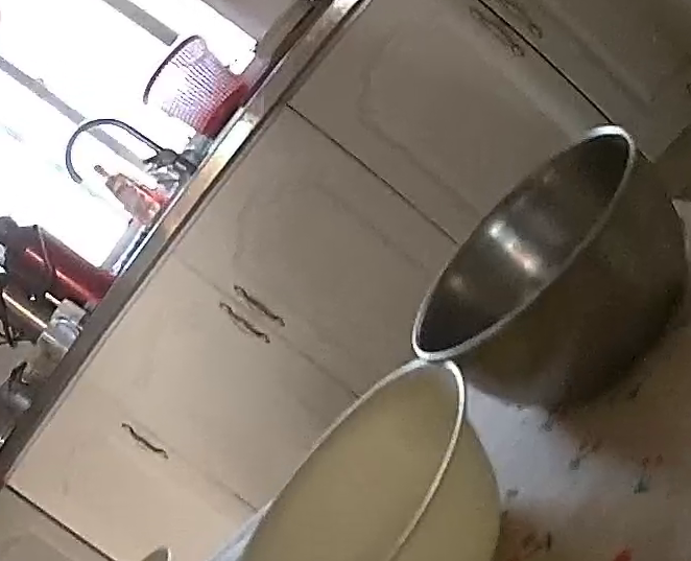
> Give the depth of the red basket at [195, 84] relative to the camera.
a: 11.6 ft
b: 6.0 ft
b
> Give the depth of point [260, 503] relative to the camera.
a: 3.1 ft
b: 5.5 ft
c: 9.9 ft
b
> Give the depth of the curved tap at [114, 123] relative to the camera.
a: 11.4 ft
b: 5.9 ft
b
